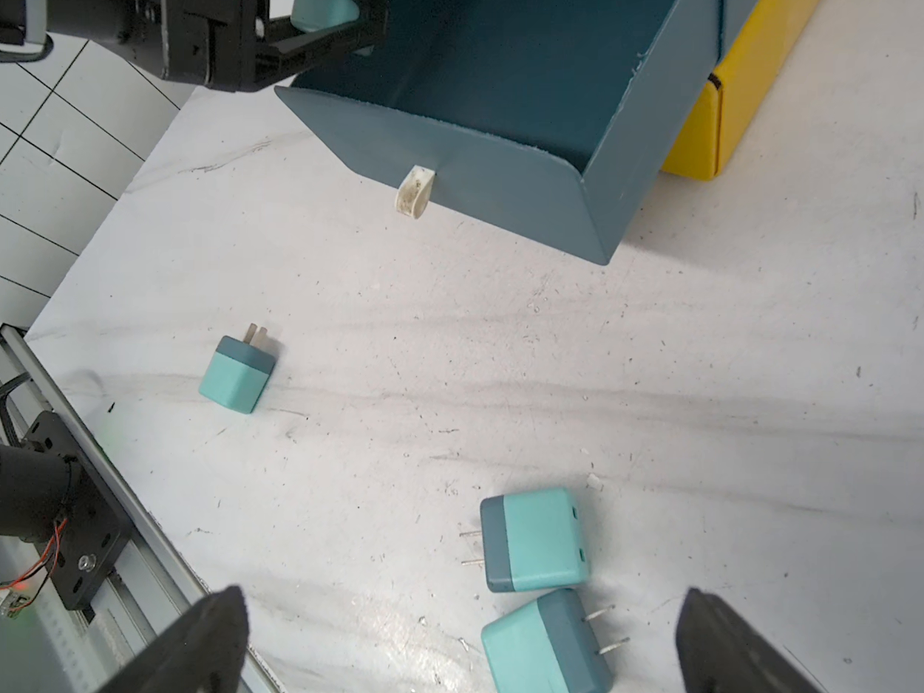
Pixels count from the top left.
the teal plug near (240, 366) width estimate (inches): 1.8
est. length of the teal plug near (240, 366) (inches): 2.6
depth of the teal plug near (240, 366) (inches): 14.3
